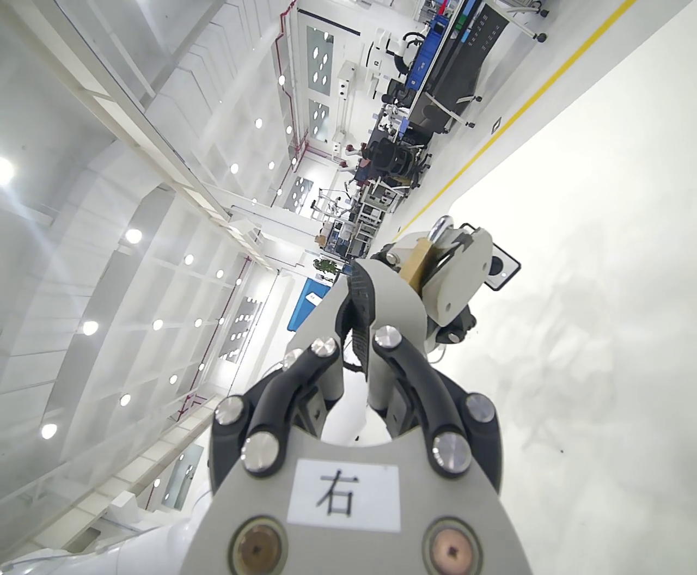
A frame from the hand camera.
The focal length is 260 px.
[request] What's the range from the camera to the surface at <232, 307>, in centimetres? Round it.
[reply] 642 centimetres
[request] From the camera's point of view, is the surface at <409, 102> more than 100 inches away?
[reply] yes
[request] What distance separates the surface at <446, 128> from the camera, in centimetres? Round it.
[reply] 396 centimetres
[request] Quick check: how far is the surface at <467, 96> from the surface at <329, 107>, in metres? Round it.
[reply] 4.12 metres
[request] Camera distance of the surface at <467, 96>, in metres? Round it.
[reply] 3.09 metres
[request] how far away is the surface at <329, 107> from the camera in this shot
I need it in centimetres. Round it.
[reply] 618 centimetres
